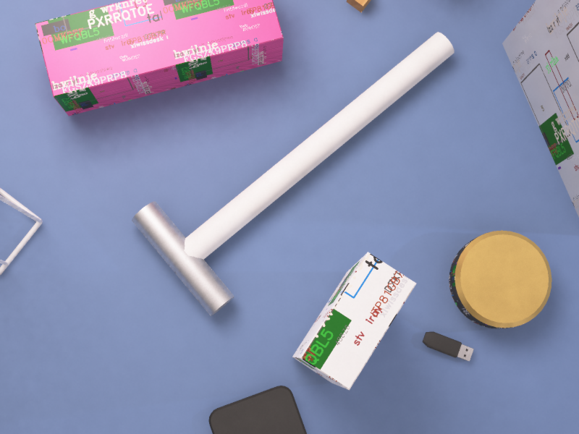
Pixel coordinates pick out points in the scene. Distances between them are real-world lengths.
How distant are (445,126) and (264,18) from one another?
0.644ft

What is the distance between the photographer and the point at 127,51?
0.829 meters

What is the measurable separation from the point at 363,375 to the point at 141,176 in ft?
0.877

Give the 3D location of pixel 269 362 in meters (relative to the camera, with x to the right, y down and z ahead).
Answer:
(-0.018, 0.129, 0.864)

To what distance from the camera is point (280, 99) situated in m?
0.897

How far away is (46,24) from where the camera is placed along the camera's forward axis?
2.725ft

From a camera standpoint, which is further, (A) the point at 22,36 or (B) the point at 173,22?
(A) the point at 22,36

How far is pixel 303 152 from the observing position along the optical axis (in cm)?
86.5

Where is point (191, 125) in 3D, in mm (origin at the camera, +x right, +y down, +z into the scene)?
(-90, -84, 891)

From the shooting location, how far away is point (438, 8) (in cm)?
91.4

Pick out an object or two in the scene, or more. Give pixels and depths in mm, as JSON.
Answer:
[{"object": "can", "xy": [500, 280], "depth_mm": 844}, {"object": "box", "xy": [354, 320], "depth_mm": 697}]

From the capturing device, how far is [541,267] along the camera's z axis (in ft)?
2.779

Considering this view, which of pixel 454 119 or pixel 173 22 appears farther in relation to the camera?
pixel 454 119

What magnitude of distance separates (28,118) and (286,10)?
0.258 metres

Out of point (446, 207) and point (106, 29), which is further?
point (446, 207)

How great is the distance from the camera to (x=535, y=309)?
0.842m

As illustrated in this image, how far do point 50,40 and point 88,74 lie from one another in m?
0.045

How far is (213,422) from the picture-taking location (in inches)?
33.34
